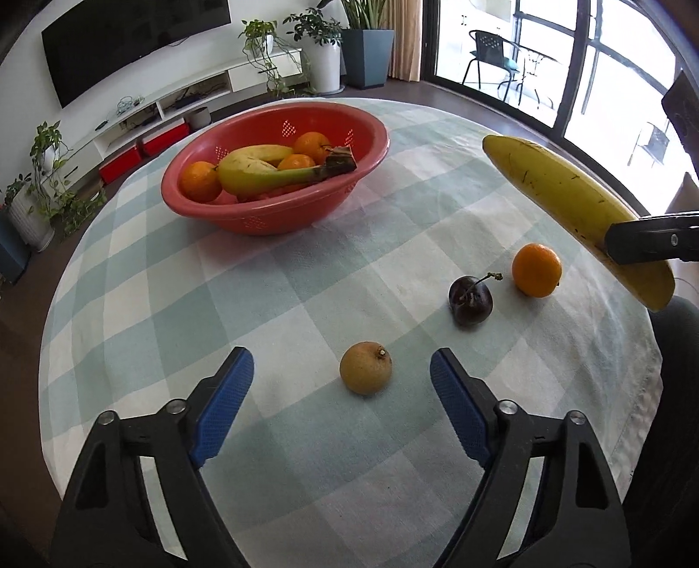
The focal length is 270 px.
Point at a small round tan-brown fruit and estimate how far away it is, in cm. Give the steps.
Position in the image: (366, 367)
Edge pixels: (340, 377), (391, 360)
Apparent size = sqrt((391 - 340)**2 + (377 - 360)**2) = 54 px
Physical size ~ 2.8 cm
Depth = focal length * physical size / apparent size = 270 * 2.8 / 54 = 14.0 cm
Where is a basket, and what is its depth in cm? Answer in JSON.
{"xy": [205, 206], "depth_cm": 15.6}
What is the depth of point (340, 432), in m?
0.131
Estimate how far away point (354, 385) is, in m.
0.132
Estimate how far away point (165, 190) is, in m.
0.176
